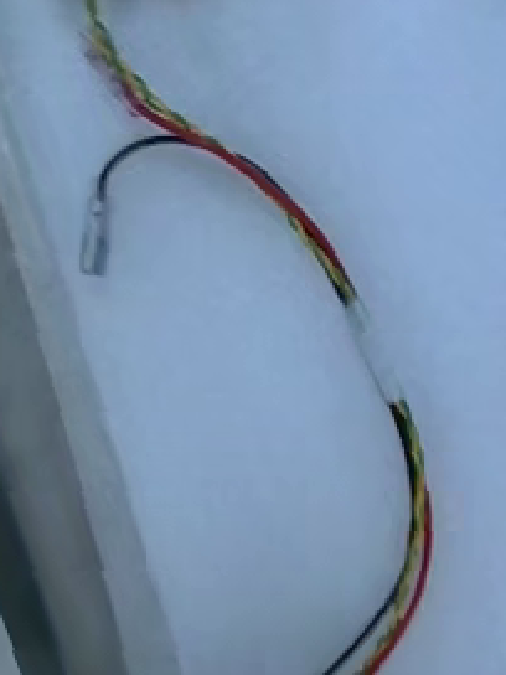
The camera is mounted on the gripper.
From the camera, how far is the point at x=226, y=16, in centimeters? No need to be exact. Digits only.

22

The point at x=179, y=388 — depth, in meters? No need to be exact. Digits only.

0.23

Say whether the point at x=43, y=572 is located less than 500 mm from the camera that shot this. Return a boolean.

True

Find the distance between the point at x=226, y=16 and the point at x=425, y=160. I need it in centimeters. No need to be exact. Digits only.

5

